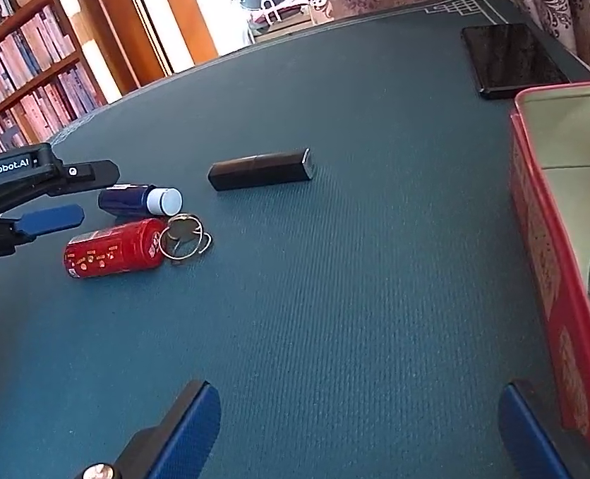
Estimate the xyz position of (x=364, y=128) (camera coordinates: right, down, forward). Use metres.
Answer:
(0.053, -0.088, 0.331)

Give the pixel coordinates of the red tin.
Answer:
(555, 283)

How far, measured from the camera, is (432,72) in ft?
1.218

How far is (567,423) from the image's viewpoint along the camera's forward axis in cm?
12.5

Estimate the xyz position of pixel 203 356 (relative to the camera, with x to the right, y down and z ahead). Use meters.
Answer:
(-0.050, 0.061, 0.221)

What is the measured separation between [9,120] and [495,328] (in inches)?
72.73

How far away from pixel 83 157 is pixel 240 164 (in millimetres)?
335

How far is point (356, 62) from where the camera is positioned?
1.443 ft

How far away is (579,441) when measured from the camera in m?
0.070

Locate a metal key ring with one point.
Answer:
(183, 238)

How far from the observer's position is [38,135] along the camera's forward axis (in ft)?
4.858

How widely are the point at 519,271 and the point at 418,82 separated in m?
0.234

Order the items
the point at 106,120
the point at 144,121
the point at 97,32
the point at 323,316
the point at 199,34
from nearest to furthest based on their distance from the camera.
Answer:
the point at 323,316
the point at 144,121
the point at 106,120
the point at 97,32
the point at 199,34

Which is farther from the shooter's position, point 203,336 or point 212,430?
point 203,336

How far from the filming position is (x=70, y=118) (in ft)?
4.735

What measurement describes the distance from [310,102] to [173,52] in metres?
1.406

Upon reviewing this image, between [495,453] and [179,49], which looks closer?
[495,453]

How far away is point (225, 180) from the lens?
12.74 inches

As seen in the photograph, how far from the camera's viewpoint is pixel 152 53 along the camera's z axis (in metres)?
1.462
